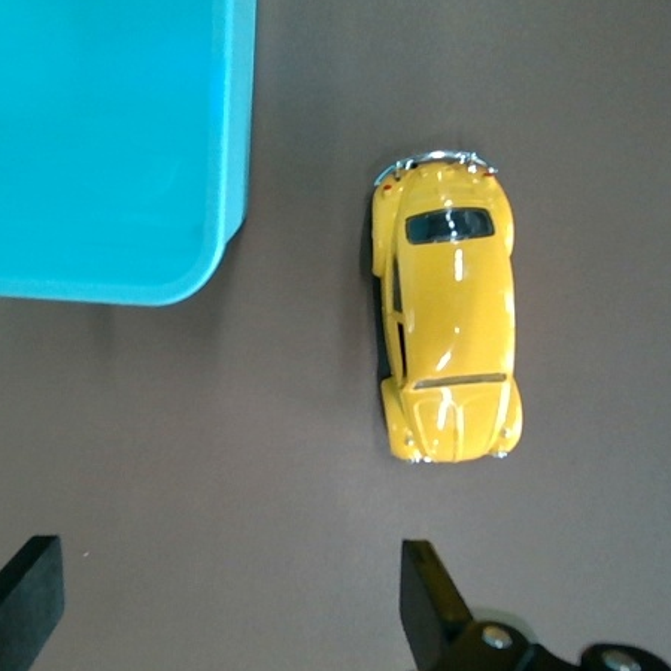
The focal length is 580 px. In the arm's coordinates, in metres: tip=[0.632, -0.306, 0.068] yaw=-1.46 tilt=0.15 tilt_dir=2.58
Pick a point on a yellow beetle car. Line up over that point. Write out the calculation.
Yellow beetle car: at (442, 219)
Going straight down, the gripper lands at: (262, 450)
Error right in the image ≈ 0.062 m
Error up in the image ≈ 0.091 m
Image right, in the arm's axes = (cos(yaw), sin(yaw)) = (cos(-1.46), sin(-1.46)) = (0.111, -0.994)
Image up, in the arm's axes = (-sin(yaw), cos(yaw)) = (0.994, 0.111)
Move = error right * image right + error up * image up = 0.062 * (0.111, -0.994) + 0.091 * (0.994, 0.111) = (0.097, -0.052) m
Goal = tip + move = (0.632, -0.306) + (0.097, -0.052) = (0.729, -0.358) m
Distance to move = sqrt(0.097^2 + (-0.052)^2) = 0.110 m
Lined up before the move (within 0.02 m)? 0.110 >= 0.02, so no
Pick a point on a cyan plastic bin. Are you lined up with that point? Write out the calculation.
Cyan plastic bin: at (24, 139)
Going straight down, the gripper lands at: (262, 450)
Error right in the image ≈ -0.086 m
Error up in the image ≈ 0.120 m
Image right, in the arm's axes = (cos(yaw), sin(yaw)) = (cos(-1.46), sin(-1.46)) = (0.111, -0.994)
Image up, in the arm's axes = (-sin(yaw), cos(yaw)) = (0.994, 0.111)
Move = error right * image right + error up * image up = -0.086 * (0.111, -0.994) + 0.120 * (0.994, 0.111) = (0.110, 0.099) m
Goal = tip + move = (0.632, -0.306) + (0.110, 0.099) = (0.742, -0.207) m
Distance to move = sqrt(0.110^2 + 0.099^2) = 0.148 m
Lined up (within 0.02 m)? 0.148 >= 0.02, so no
